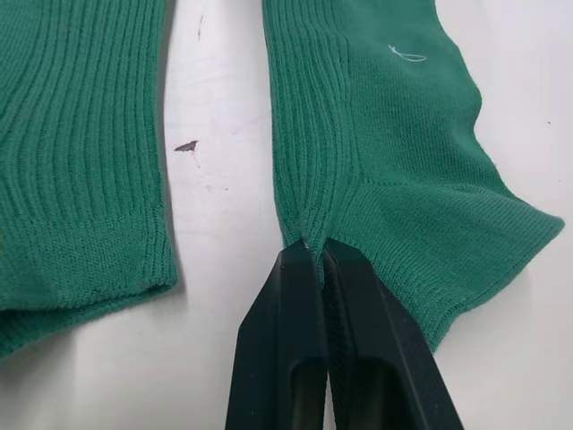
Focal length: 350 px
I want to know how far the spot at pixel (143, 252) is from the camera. Around 0.090 metres
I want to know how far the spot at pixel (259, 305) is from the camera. Around 0.072 metres
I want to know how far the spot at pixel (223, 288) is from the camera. Around 0.101 metres
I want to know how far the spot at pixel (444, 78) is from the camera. Around 0.132 metres
